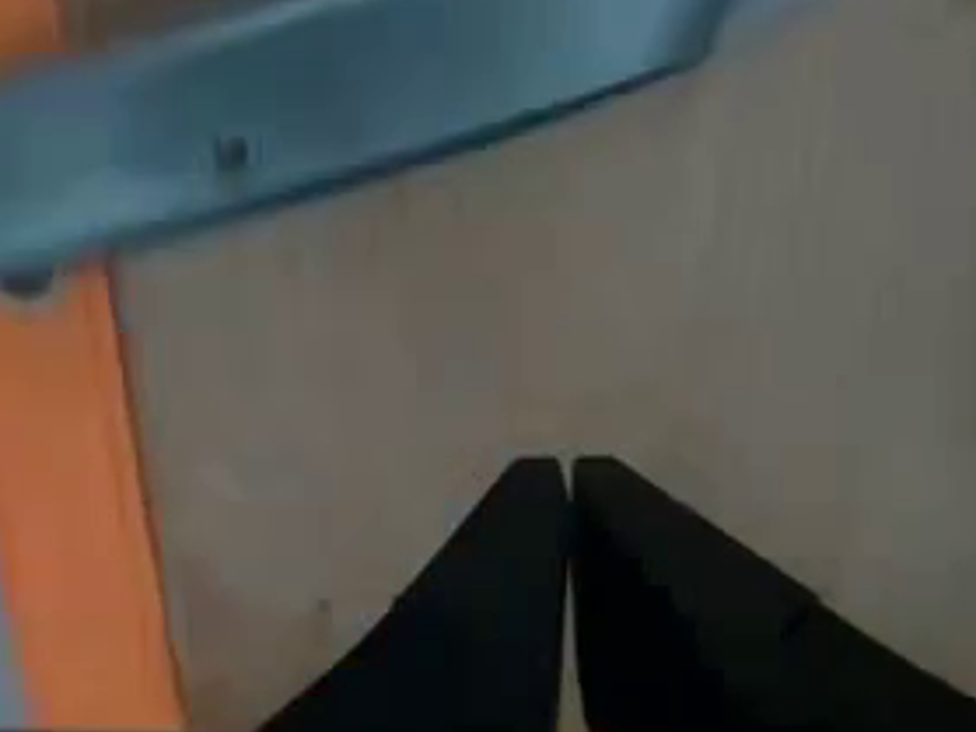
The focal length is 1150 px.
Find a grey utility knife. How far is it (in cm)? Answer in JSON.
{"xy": [239, 117], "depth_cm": 14.9}
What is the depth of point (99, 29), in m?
0.146
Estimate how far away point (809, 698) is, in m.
0.061
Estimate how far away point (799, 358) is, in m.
0.194
